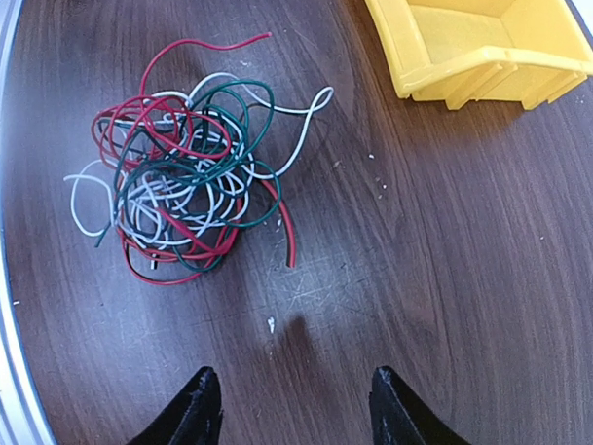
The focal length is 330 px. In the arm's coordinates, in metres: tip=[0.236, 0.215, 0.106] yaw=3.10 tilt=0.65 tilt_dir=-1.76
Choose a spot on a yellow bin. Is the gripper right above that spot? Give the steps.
Yellow bin: at (463, 40)
Where the gripper would land: (277, 338)
Offset right in the picture ~ 0.165 m
Offset up in the picture ~ 0.232 m
Picture right, in the arm's axes = (cos(yaw), sin(yaw)) = (cos(3.10), sin(3.10)) = (-0.999, 0.042)
Picture up, in the arm's axes = (-sin(yaw), cos(yaw)) = (-0.042, -0.999)
Move = offset right * picture right + offset up * picture up = 0.165 * (-0.999, 0.042) + 0.232 * (-0.042, -0.999) = (-0.175, -0.225) m
Target = tip + move = (0.236, 0.215) + (-0.175, -0.225) = (0.061, -0.010) m
Distance to move = sqrt((-0.175)**2 + (-0.225)**2) = 0.285 m
Lined up (within 0.02 m)? 0.285 >= 0.02, so no
